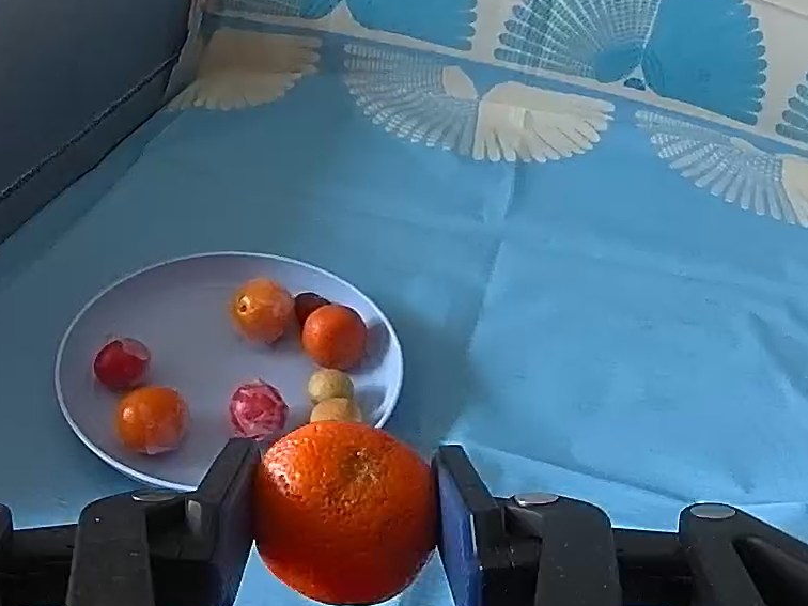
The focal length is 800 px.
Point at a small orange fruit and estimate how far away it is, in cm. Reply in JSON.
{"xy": [344, 505], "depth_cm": 11.9}
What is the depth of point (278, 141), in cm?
69.4
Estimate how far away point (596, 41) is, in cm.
73.4
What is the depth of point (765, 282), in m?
0.55
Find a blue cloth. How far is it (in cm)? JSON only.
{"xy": [635, 326], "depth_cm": 51.7}
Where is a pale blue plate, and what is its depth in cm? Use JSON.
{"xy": [172, 307], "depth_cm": 49.8}
